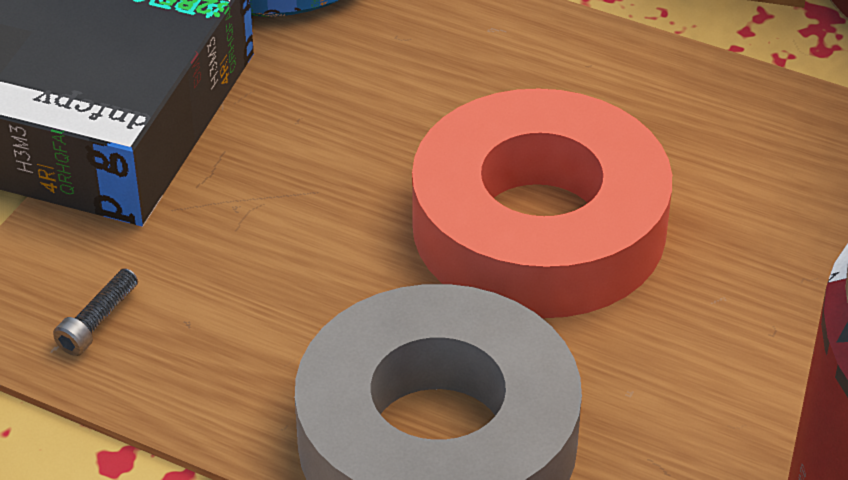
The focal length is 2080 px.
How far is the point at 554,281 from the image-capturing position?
523 millimetres

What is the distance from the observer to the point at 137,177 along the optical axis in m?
0.54

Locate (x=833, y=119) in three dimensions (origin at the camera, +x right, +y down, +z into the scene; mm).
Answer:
(116, -34, 587)

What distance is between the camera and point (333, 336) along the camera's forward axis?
1.647 ft

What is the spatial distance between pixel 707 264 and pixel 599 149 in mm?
42

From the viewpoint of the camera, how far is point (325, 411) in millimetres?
485

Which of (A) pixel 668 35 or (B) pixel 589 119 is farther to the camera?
(A) pixel 668 35

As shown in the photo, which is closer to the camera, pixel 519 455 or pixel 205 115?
pixel 519 455

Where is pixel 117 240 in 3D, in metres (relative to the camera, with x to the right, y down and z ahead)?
(-0.081, 0.000, 0.552)

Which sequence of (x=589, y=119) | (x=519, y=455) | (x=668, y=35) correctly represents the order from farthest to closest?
(x=668, y=35), (x=589, y=119), (x=519, y=455)

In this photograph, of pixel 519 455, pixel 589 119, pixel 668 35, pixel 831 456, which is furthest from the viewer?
pixel 668 35

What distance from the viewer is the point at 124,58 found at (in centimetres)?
56.1

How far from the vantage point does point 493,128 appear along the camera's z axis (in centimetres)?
55.5

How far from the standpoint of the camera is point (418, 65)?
603 millimetres

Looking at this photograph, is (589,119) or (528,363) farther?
(589,119)

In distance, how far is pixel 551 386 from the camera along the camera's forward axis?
491mm

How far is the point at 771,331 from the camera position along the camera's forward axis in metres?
0.53

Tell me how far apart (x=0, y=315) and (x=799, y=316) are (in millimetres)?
205

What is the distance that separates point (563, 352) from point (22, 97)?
0.532 feet

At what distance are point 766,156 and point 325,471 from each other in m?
0.17

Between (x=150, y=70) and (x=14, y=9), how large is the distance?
1.88 inches

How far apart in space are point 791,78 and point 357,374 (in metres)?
0.18

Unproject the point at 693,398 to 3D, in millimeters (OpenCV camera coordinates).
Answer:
(67, 39, 513)
